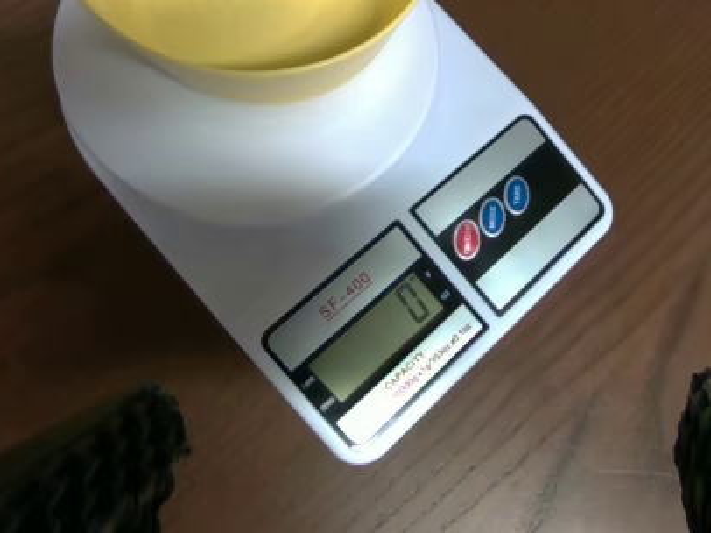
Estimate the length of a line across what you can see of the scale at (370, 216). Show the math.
Real span ≈ 15.0 cm
Edges: (174, 268), (454, 24)
Apparent span = √((454 − 174)² + (268 − 24)²) = 371 px
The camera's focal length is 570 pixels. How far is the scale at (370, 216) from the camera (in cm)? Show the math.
Depth = focal length × real span / apparent span = 570 × 15.0 / 371 = 23.0 cm
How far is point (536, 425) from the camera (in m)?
0.228
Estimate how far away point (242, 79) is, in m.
0.167
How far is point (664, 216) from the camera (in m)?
0.262
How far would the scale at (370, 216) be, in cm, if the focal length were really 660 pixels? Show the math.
Depth = focal length × real span / apparent span = 660 × 15.0 / 371 = 26.7 cm
